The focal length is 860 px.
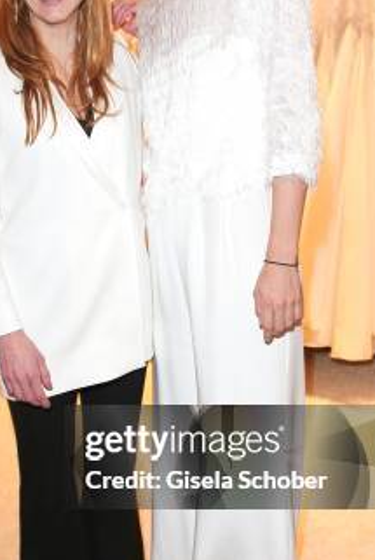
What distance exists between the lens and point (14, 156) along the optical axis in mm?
1396

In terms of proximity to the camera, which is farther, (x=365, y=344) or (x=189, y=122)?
(x=365, y=344)

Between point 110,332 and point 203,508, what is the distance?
349 millimetres

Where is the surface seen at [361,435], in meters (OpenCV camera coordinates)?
(0.57, 0.51, 2.86)

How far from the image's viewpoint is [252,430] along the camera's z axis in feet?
4.87

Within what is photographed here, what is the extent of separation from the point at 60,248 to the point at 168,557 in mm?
616

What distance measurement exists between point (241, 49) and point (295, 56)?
0.09 metres

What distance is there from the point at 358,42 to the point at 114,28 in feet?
5.45

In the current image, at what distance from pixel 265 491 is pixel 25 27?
890 mm

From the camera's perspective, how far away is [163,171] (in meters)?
1.46

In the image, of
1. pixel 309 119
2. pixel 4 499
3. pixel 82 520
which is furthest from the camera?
pixel 4 499

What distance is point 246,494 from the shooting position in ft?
4.88

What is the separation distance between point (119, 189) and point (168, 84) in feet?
0.64

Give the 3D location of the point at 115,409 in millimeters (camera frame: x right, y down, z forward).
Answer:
(-131, 235, 1569)

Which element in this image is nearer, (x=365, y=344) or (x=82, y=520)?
(x=82, y=520)

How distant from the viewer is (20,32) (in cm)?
142

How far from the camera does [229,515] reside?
150 centimetres

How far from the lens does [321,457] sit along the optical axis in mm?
2726

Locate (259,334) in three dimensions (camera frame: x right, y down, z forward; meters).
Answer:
(0.12, 0.09, 1.43)

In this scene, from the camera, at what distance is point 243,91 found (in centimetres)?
138

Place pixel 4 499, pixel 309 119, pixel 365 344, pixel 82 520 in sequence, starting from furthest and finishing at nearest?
pixel 365 344 > pixel 4 499 > pixel 82 520 > pixel 309 119

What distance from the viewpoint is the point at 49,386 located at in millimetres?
1456

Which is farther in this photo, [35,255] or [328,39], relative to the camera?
[328,39]
